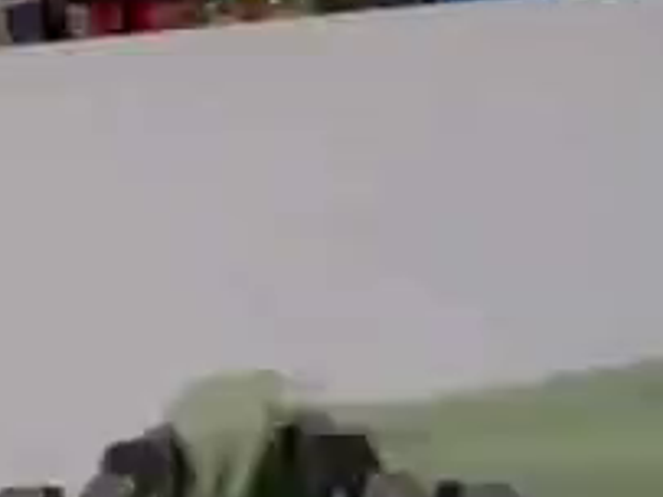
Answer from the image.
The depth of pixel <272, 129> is 34.9 cm.
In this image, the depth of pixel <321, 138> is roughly 34.6 cm.
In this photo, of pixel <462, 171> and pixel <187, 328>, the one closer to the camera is pixel <187, 328>.
